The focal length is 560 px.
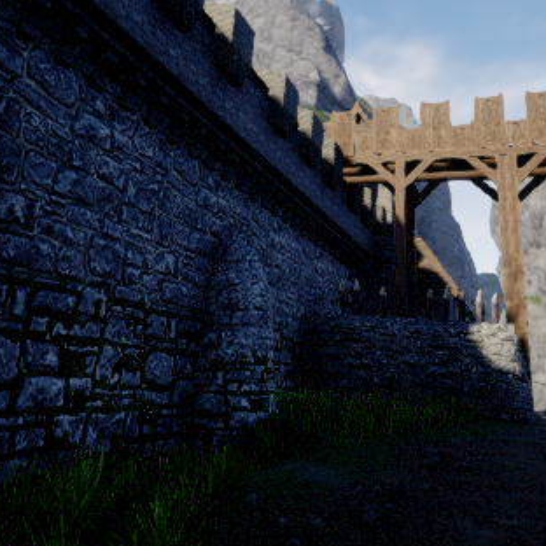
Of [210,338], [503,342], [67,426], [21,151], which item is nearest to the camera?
[21,151]

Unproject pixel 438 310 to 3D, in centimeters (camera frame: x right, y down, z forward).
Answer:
(895, 177, 3256)

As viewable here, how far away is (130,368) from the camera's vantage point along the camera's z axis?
1247 centimetres

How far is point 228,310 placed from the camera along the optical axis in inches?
611

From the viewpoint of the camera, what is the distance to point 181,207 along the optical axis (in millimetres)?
14123

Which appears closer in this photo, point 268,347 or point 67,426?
point 67,426

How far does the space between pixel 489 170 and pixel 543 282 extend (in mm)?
43096

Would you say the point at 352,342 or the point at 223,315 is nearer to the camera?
the point at 223,315

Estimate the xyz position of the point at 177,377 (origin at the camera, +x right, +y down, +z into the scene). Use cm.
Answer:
(-239, 244, 1432)

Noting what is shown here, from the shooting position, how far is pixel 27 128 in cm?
922

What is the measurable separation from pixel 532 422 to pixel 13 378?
55.8ft

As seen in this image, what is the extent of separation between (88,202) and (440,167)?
58.2 ft

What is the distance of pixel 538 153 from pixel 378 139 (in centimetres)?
611

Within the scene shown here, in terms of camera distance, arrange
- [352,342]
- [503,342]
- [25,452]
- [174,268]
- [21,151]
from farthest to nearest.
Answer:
[352,342] → [503,342] → [174,268] → [25,452] → [21,151]

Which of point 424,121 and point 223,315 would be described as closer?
point 223,315

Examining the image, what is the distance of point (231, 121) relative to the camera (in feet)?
51.1

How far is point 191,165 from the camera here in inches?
572

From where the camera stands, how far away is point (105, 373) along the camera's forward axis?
11698 mm

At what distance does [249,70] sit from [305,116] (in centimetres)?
578

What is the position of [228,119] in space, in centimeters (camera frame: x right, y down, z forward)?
(-128, -437, 1536)

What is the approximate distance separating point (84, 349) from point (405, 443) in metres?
8.12

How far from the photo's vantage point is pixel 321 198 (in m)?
23.5

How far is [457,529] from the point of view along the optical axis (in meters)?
9.52
